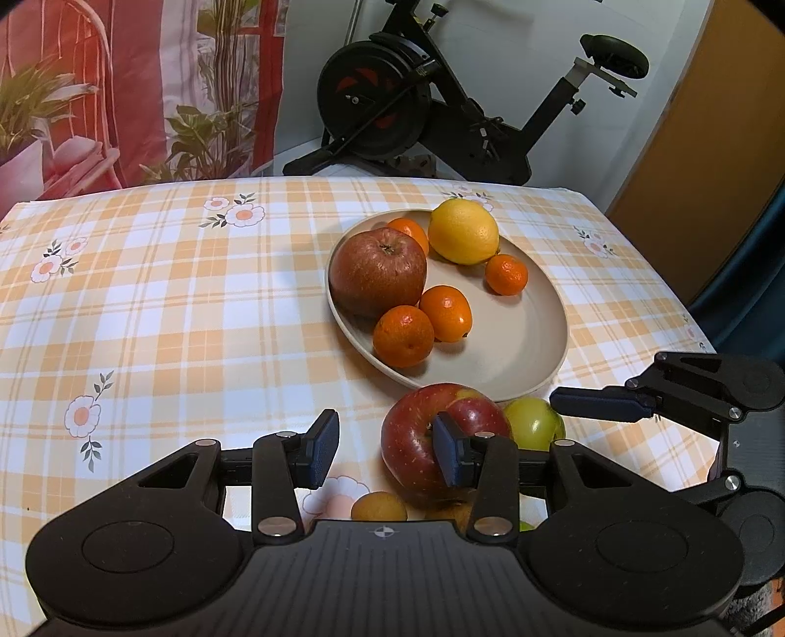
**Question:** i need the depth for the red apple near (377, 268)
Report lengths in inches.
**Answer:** 8.9

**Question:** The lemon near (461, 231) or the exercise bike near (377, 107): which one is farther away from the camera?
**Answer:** exercise bike

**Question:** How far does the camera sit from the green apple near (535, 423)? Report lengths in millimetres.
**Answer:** 193

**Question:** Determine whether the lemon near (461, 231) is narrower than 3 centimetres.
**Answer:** Nope.

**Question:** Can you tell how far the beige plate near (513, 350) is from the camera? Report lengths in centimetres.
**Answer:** 27.5

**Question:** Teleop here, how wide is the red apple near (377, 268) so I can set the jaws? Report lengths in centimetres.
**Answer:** 6.6

